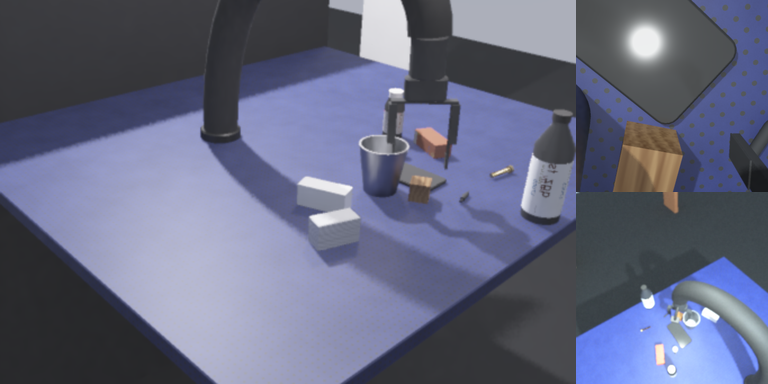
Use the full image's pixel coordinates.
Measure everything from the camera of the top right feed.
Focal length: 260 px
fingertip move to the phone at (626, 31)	0.010m left, then 0.058m up, then 0.039m forward
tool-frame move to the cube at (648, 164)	0.003m right, then 0.018m down, then 0.014m forward
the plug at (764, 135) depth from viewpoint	0.180m
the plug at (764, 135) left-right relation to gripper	right
